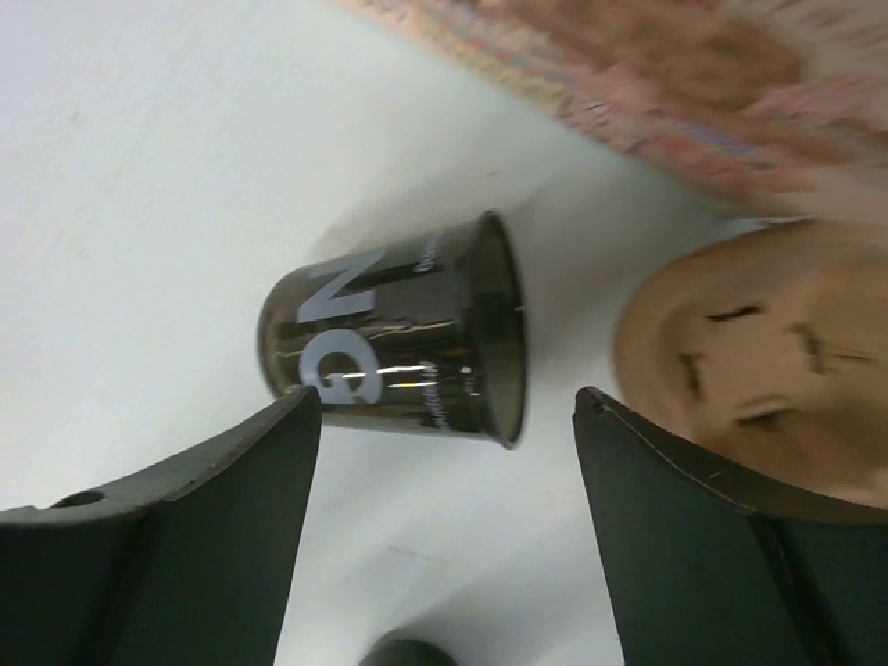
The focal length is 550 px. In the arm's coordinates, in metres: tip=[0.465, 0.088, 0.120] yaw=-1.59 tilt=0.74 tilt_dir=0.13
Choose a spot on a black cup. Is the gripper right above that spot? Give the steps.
Black cup: at (405, 332)
Spot straight below the gripper: (454, 381)
Error right in the picture ≈ -0.015 m
Error up in the picture ≈ 0.015 m
Picture right, in the arm's axes = (cos(yaw), sin(yaw)) = (cos(-1.59), sin(-1.59)) = (-0.019, -1.000)
Picture up, in the arm's axes = (-sin(yaw), cos(yaw)) = (1.000, -0.019)
Move = error right × picture right + error up × picture up = -0.015 × (-0.019, -1.000) + 0.015 × (1.000, -0.019) = (0.015, 0.015) m
New position = tip + move = (0.465, 0.088) + (0.015, 0.015) = (0.480, 0.103) m
Distance to move = √(0.015² + 0.015²) = 0.021 m
Lined up (within 0.02 m)? 0.021 ≥ 0.02, so no
